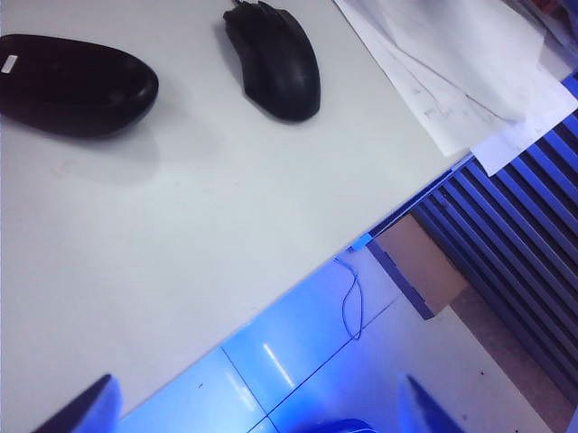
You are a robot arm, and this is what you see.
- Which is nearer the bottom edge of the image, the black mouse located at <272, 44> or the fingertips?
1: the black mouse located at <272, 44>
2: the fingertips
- 2
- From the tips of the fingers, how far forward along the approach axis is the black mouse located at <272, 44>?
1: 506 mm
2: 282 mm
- 2
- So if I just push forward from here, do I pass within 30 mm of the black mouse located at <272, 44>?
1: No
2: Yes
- 1
